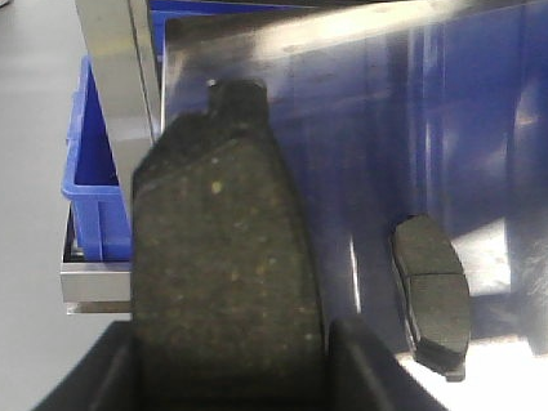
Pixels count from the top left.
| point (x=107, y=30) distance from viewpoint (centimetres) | 63.5 |
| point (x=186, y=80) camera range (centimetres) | 56.1 |
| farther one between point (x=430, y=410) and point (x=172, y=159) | point (x=172, y=159) |
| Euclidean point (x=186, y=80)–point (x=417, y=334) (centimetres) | 31.8 |
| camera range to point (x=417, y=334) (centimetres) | 35.3 |
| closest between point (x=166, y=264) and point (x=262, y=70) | point (x=166, y=264) |
